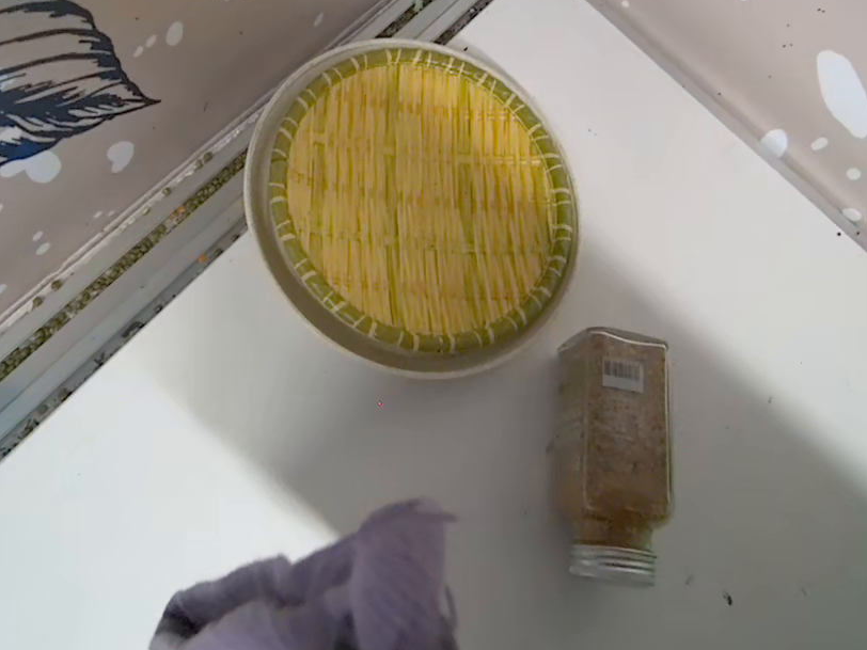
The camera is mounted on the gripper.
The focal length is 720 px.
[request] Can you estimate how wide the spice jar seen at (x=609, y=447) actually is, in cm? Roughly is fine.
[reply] Close to 6 centimetres.
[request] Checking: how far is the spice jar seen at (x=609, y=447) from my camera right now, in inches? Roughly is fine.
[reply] It's 14 inches away.
